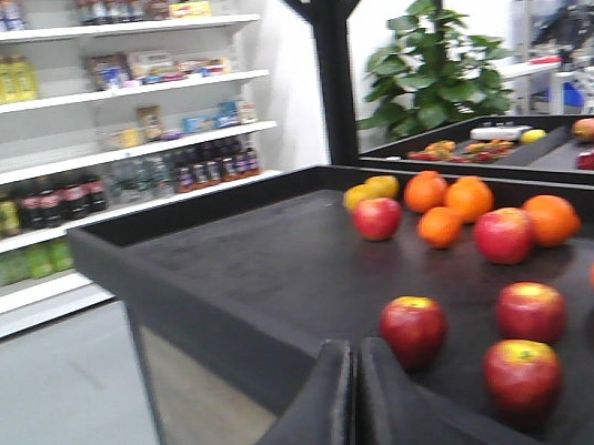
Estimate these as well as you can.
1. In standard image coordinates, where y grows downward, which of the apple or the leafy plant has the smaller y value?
the leafy plant
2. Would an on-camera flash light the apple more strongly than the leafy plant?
yes
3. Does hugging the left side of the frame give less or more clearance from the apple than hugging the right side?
more
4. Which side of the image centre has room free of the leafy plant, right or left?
left
